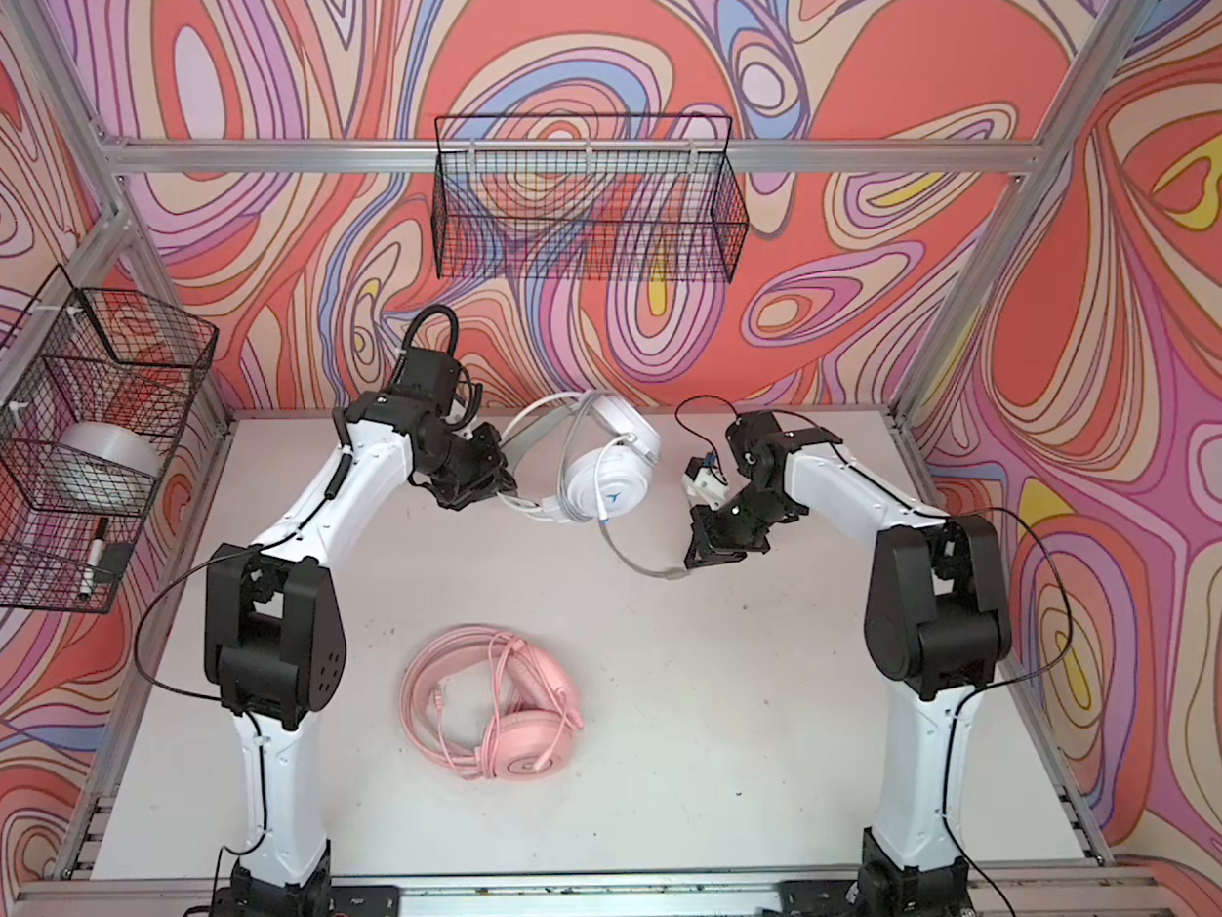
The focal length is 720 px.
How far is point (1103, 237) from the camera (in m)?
0.849
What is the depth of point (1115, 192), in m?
0.836
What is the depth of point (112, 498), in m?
0.751
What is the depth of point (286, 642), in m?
0.529
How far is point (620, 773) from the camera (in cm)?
85.6
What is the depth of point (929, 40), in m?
0.851
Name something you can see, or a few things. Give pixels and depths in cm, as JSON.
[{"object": "pink headphones", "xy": [536, 728], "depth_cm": 79.4}, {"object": "grey tape roll", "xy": [126, 449], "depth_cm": 75.1}]
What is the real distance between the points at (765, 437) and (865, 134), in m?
0.476
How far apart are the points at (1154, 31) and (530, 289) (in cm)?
78.7
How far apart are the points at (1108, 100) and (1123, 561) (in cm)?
55.2
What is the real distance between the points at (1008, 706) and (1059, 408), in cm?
38.6
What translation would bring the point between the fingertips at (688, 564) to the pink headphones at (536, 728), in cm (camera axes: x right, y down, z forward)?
-21.2, 15.9, -19.3
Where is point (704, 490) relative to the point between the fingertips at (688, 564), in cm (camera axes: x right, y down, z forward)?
1.3, -10.3, -3.5
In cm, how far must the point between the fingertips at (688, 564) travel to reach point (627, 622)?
11.6
